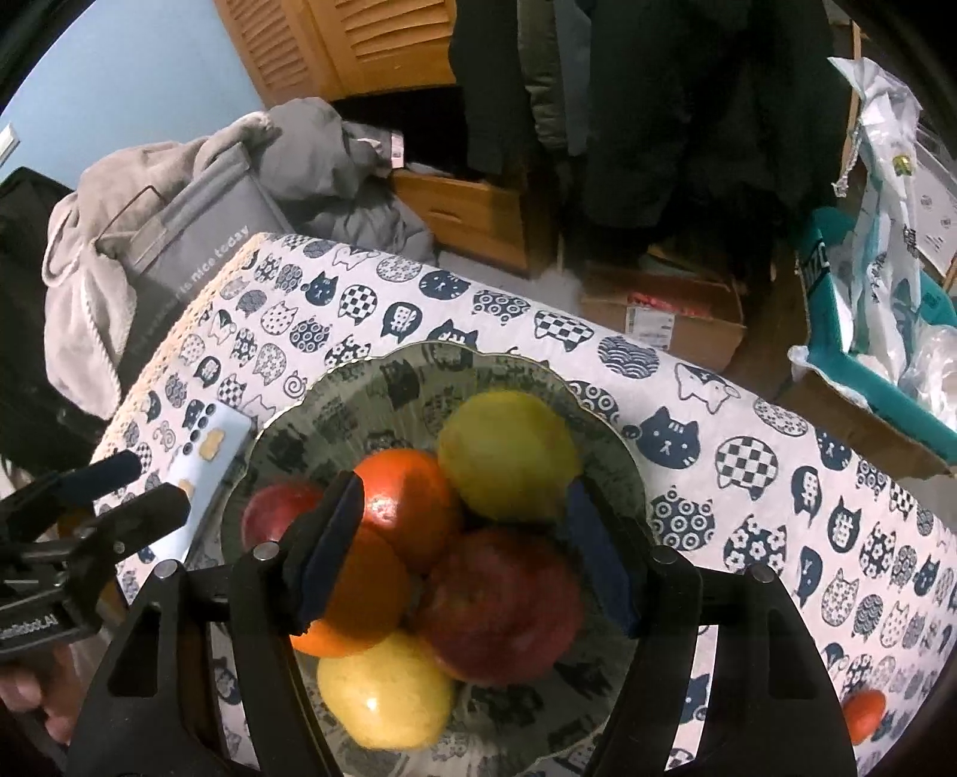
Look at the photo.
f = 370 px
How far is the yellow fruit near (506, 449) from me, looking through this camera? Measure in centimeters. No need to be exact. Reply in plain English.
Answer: Relative to the camera, the yellow fruit near (506, 449) sits at a depth of 15 cm.
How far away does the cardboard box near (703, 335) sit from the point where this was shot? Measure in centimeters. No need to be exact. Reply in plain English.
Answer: Seen from the camera, the cardboard box near (703, 335) lies at a depth of 47 cm.
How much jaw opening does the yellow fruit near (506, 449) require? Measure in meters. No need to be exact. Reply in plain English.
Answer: The width of the yellow fruit near (506, 449) is 0.06 m.
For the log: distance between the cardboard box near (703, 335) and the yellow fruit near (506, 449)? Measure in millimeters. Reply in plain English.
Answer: Taking depth into account, the cardboard box near (703, 335) and the yellow fruit near (506, 449) are 478 mm apart.
